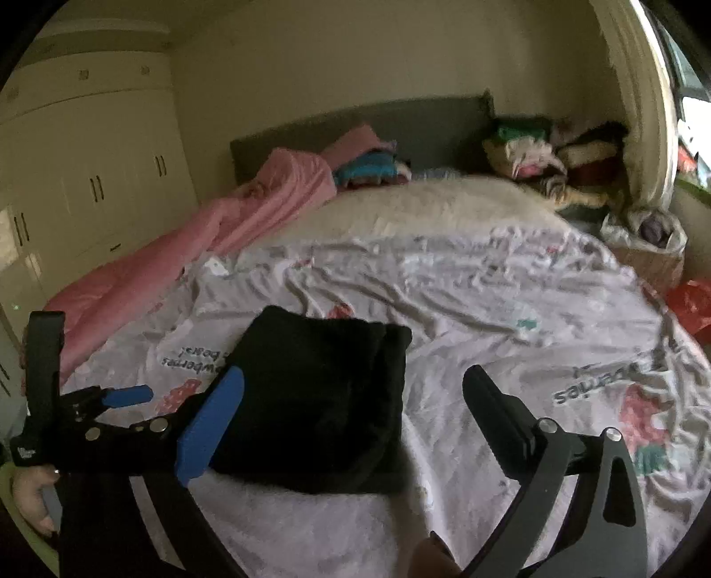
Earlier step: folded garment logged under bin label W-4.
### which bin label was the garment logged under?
Bin label W-4

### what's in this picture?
A bedroom seen from a gripper, with dark fabric laid on a printed sheet, a pink cover pushed to the left, and piles of folded textiles near the headboard.

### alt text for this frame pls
A gripper's view of a dark folded cloth on a bed with a strawberry-print sheet.

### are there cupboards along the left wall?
Yes, white cupboards with dark handles run along the left wall.

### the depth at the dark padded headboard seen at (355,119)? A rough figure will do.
Approx. 1.7 m

